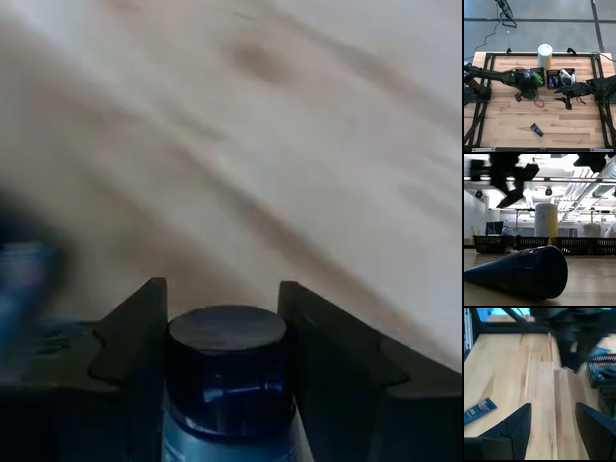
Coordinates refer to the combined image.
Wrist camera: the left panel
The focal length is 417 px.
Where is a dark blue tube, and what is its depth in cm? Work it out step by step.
Position in the image: (222, 384)
Endpoints: (164, 383), (291, 383)
Size in the image = 291 - 164 = 127 px
Real size: about 2.6 cm
Distance from the camera = focal length * real size / size in the image = 417 * 2.6 / 127 = 8.5 cm
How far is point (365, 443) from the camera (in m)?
0.06
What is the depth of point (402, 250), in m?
0.22
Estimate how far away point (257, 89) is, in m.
0.24
